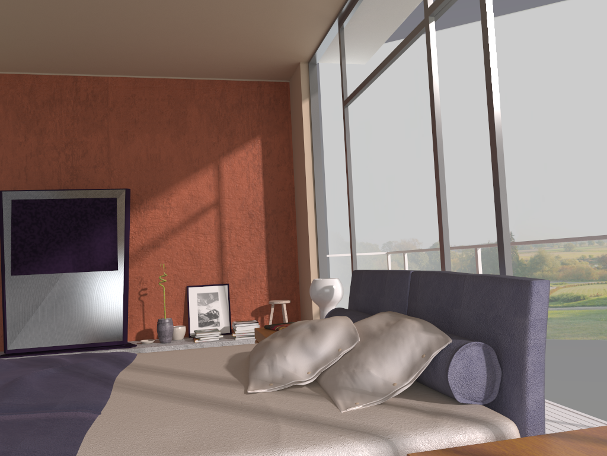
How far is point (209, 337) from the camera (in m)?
5.440
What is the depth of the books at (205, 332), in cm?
544.3
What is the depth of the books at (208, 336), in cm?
543.7
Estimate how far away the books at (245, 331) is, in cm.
550.8
